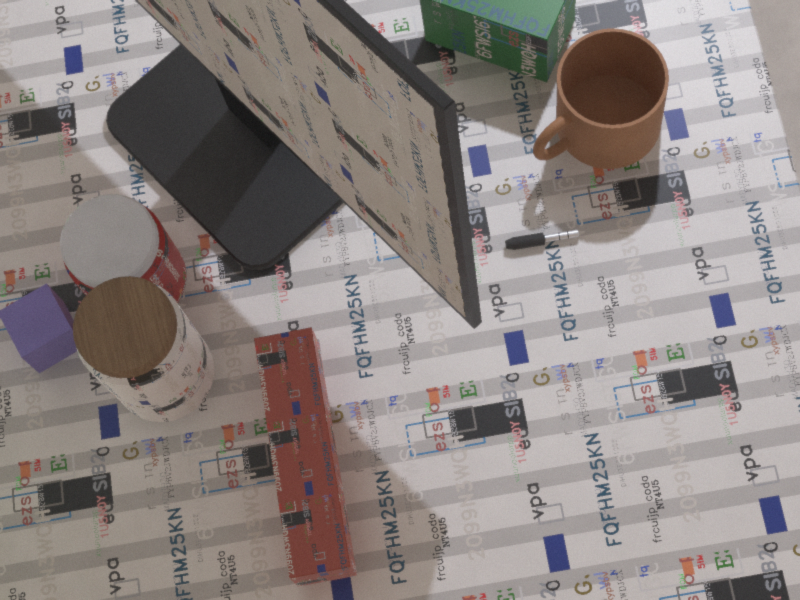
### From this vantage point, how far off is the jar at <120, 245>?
Roughly 1.21 m.

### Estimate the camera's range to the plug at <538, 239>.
Estimated at 1.28 m.

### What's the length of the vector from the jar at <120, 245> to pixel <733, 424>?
They're about 0.52 m apart.

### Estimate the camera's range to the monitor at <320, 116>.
I'd say 1.03 m.

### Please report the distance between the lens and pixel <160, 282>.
Approximately 1.24 m.

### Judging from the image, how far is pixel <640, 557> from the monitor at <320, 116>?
Approximately 0.44 m.

